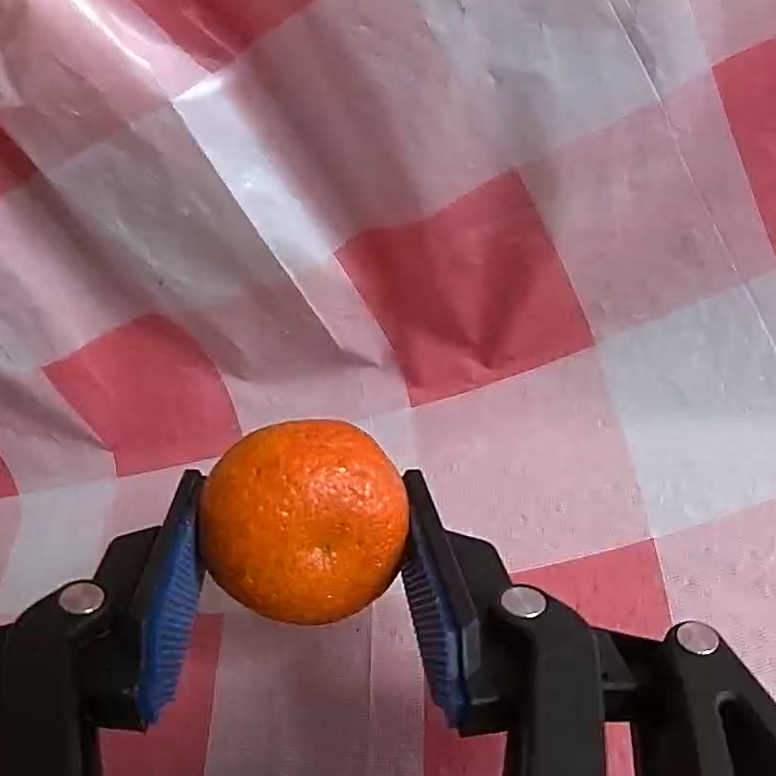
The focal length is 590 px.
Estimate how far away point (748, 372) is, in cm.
11.6
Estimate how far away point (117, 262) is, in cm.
15.8
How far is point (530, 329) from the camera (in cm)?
14.8
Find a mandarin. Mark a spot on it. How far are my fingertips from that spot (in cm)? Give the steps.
Where the fingertips would meet: pixel (306, 506), depth ≈ 12.9 cm
Mandarin: pixel (305, 510), depth ≈ 9.8 cm
Forward = object depth - fingertip depth = 9.8 - 12.9 = -3.1 cm
Right of the fingertips ≈ 0.0 cm
Down from the fingertips ≈ -0.8 cm
Total distance = √(forward² + right² + down²) = √((-3.1)² + 0.0² + (-0.8)²) = 3.2 cm
